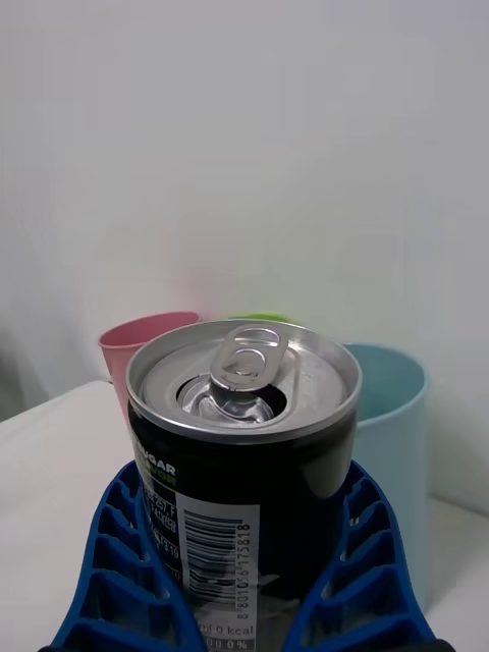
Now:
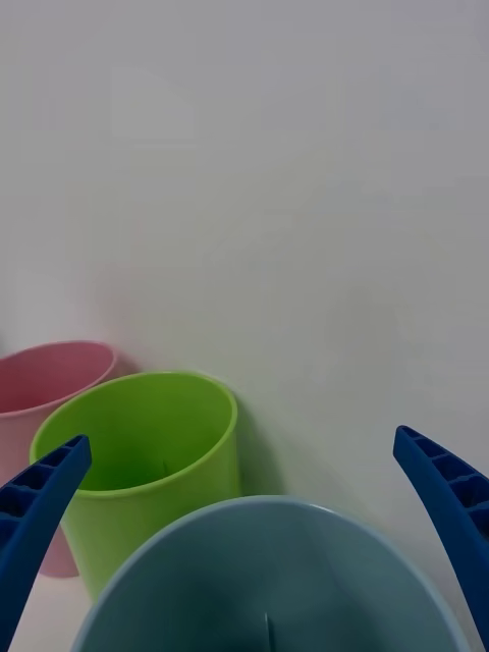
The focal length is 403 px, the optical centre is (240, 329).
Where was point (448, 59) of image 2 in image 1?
[390, 109]
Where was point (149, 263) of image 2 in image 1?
[222, 247]
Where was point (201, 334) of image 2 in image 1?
[262, 288]
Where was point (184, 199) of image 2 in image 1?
[249, 199]
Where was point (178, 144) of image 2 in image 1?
[244, 166]
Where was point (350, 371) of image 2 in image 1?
[361, 285]
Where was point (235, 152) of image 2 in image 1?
[282, 167]
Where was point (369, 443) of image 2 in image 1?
[378, 331]
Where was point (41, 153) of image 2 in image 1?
[136, 185]
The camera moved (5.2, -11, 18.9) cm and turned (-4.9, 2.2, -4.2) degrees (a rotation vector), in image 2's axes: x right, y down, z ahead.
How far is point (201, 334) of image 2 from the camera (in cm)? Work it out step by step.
Match in image 1: (262, 288)
Lens distortion: small
Without the rotation = (262, 288) rotated by (4.9, -2.2, 4.2) degrees = (251, 254)
Shift in y = 254 - 334 = -80 px
Pixels from centre = 254 - 329 = -75 px
Depth = (focal length * move down - pixels from centre * move ahead) / shift = (403 * (-11) - (-75) * 18.9) / (-80) = (-4433 - (-1417.5)) / (-80) = -3015.5 / (-80) = 37.7 cm
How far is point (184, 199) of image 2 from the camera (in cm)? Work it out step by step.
Match in image 1: (249, 199)
Lens distortion: small
Without the rotation = (249, 199) rotated by (4.9, -2.2, 4.2) degrees = (245, 160)
Shift in x = 245 - 184 = 61 px
Pixels from centre = 245 - 240 = 5 px
Depth = (focal length * move right - pixels from centre * move ahead) / shift = (403 * 5.2 - 5 * 18.9) / 61 = (2095.6 - 94.5) / 61 = 2001.1 / 61 = 32.8 cm
